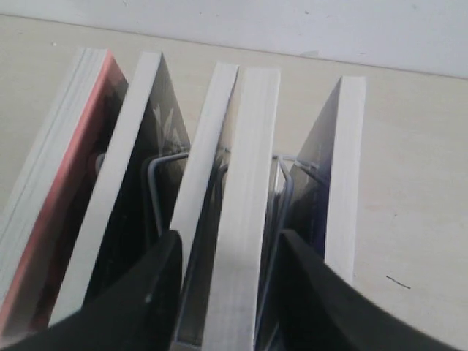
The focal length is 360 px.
What is the projected distance from the fingertips to the grey-white-spined book at 246,146 along the approach direction? Measure in inches.

1.8

Where do I need to move, side to side and up and down, to be pointing at the grey-white-spined book at 246,146? Measure in inches. Count right and up as positive.

(0.3, 0.9)

